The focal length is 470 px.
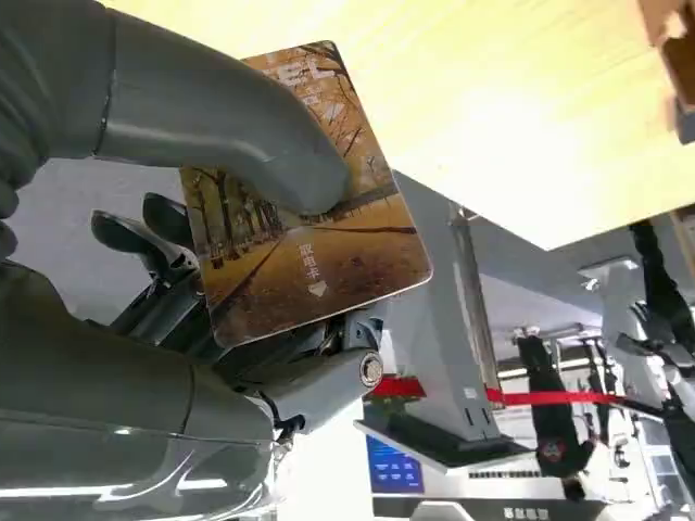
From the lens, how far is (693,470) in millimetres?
1473

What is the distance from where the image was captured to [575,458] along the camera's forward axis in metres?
4.337

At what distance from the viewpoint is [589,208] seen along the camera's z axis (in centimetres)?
50.0

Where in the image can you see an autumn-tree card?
(308,223)

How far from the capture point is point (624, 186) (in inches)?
18.04

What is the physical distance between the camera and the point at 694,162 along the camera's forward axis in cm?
41.5

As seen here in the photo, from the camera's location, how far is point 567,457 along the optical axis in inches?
171.48

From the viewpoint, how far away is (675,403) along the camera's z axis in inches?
61.46
